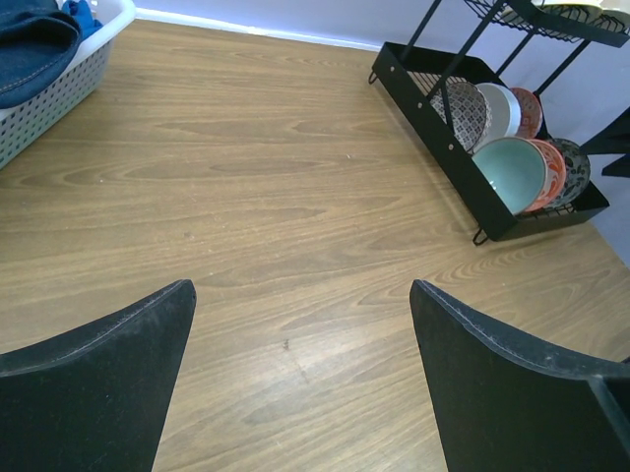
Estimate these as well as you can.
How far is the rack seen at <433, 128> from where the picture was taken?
60.8 centimetres
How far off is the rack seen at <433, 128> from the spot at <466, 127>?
4.9 centimetres
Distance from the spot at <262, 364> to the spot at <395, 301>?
18.0 centimetres
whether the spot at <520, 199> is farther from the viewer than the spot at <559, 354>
yes
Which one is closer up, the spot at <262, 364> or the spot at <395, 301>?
the spot at <262, 364>
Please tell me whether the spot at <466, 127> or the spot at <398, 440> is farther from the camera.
the spot at <466, 127>
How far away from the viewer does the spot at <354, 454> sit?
34.4 centimetres
